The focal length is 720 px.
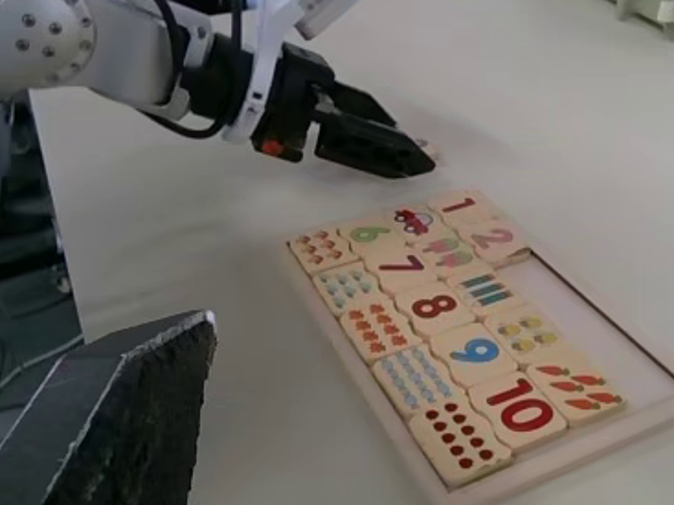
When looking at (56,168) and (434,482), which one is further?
(56,168)

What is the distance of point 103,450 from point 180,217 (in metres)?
0.369

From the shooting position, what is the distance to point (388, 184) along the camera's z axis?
1.458 feet

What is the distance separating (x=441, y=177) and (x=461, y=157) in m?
0.032

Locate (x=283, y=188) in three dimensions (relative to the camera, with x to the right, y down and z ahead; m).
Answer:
(-0.033, -0.040, 0.449)

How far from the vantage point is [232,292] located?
362mm

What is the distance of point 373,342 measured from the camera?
0.316 metres

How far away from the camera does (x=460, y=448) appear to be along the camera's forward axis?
26.1 centimetres

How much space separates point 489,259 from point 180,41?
201 millimetres

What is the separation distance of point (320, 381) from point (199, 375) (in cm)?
20.9

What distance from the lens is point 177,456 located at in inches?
3.41

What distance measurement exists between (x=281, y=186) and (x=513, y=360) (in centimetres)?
20.9

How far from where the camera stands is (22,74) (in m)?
0.362

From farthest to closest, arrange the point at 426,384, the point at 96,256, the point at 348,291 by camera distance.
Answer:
the point at 96,256 > the point at 348,291 > the point at 426,384

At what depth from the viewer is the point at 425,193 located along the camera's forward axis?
0.430m

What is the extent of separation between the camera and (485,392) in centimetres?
28.3

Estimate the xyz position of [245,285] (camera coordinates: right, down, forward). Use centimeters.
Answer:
(-4.6, 1.7, 36.7)

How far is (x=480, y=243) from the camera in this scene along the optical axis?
1.226ft

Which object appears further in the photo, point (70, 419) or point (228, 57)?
point (228, 57)

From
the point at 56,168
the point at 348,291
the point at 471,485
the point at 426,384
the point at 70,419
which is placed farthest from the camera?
the point at 56,168

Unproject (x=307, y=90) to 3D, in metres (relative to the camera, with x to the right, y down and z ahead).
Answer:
(-0.017, -0.093, 0.419)

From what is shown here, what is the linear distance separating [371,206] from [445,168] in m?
0.064

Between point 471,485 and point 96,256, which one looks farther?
point 96,256
